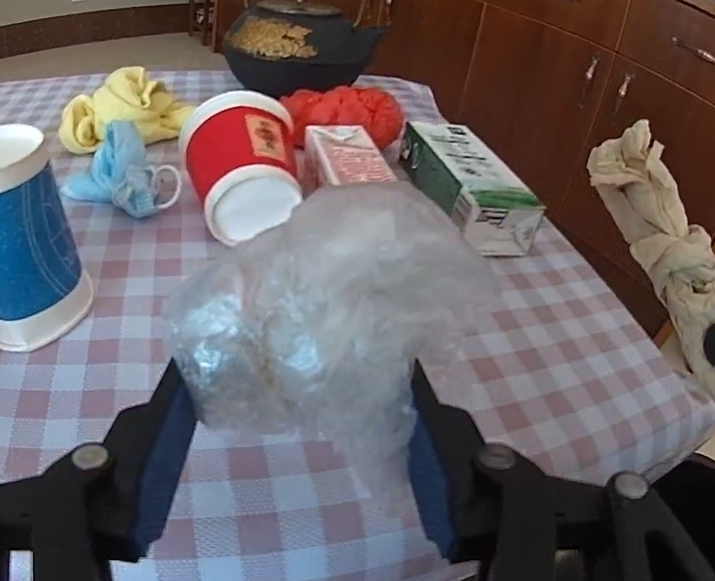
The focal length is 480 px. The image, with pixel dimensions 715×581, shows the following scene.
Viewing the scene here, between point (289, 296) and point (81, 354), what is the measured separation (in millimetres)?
132

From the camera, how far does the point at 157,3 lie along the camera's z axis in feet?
7.10

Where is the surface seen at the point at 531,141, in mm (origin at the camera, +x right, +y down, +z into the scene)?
(449, -361, 1094)

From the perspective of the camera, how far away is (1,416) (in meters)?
0.14

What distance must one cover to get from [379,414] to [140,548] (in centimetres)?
5.6

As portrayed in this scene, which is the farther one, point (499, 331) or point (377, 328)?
point (499, 331)

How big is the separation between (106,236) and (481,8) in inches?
45.57

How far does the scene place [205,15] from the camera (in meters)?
2.09

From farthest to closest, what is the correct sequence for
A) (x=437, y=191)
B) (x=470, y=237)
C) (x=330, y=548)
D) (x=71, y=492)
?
(x=437, y=191)
(x=470, y=237)
(x=330, y=548)
(x=71, y=492)

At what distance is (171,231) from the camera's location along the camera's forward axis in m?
0.26

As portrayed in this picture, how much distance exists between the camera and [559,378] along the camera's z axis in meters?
0.22

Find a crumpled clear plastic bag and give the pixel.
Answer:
[327,314]

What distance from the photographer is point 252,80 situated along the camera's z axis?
0.41m

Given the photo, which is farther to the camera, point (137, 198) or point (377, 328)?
point (137, 198)

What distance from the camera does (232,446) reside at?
0.17 metres

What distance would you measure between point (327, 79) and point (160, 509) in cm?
40.8

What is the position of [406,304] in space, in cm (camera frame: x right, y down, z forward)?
(1.1, 0.3, 10.8)

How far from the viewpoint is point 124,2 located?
2.04 meters
